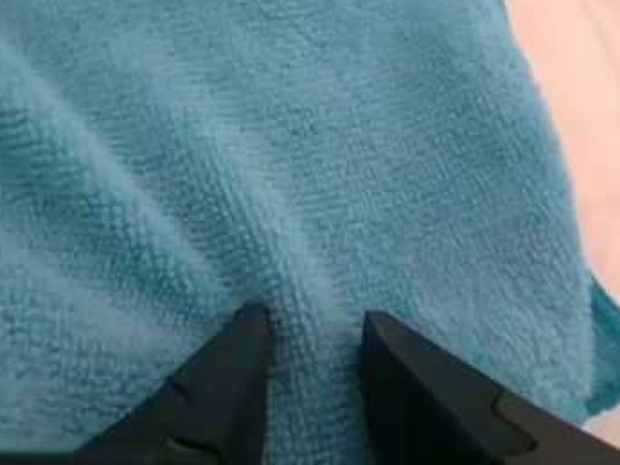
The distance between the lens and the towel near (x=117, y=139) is 111 mm.
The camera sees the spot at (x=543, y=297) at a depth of 119 mm.
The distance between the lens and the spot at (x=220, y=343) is 87 mm.
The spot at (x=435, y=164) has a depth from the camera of 128 mm.
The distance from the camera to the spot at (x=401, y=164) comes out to 127 mm.
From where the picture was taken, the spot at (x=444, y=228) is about 123 mm away.
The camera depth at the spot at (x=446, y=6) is 141 mm.
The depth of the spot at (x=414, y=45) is 137 mm.
